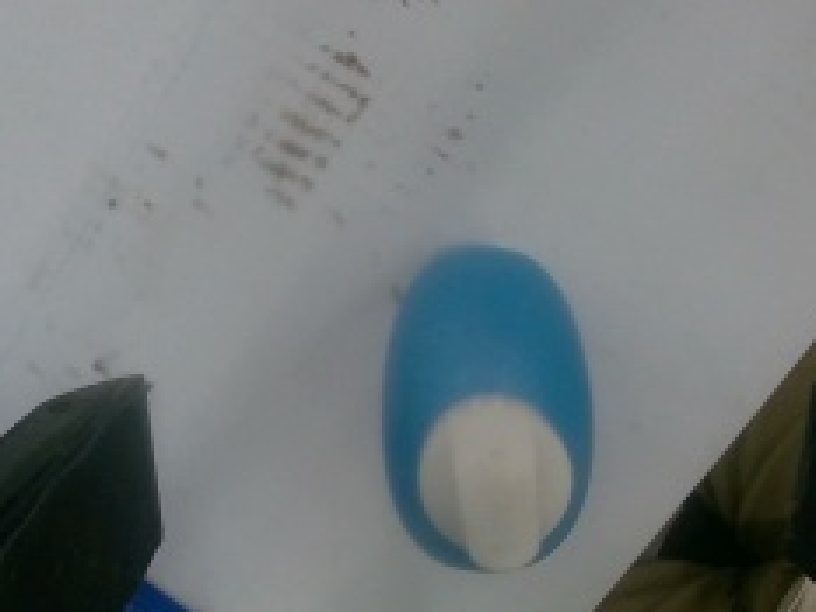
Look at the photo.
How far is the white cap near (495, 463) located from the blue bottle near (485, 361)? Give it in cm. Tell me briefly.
The white cap near (495, 463) and the blue bottle near (485, 361) are 3.2 cm apart.

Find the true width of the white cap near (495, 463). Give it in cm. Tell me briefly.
The physical width of the white cap near (495, 463) comes out to 3.3 cm.

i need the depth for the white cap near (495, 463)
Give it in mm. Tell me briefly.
The distance between the lens and the white cap near (495, 463) is 157 mm.

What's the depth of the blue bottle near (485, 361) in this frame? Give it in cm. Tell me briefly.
The blue bottle near (485, 361) appears at a camera distance of 18.1 cm.

